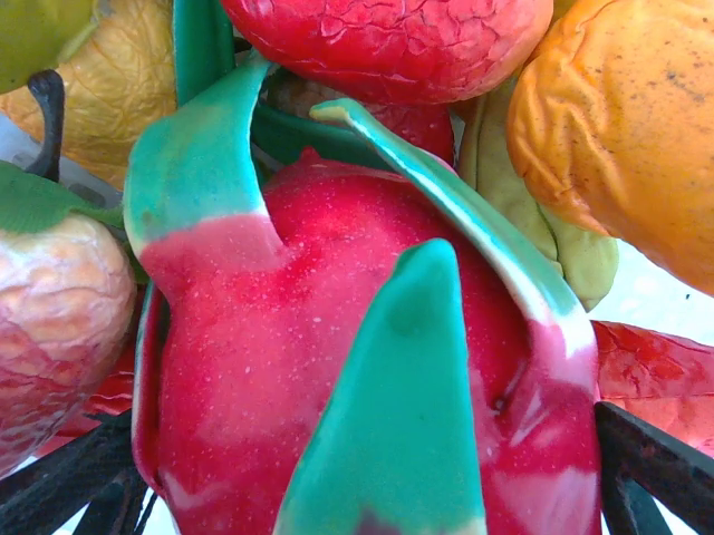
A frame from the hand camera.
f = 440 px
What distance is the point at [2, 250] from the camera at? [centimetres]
approx. 6.7 cm

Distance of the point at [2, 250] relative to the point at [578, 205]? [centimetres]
approx. 11.3 cm

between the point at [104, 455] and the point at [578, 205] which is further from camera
the point at [578, 205]

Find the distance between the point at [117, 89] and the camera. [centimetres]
approx. 9.1 cm

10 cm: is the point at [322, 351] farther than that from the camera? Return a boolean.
false

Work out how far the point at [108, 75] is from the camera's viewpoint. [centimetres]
approx. 8.9 cm

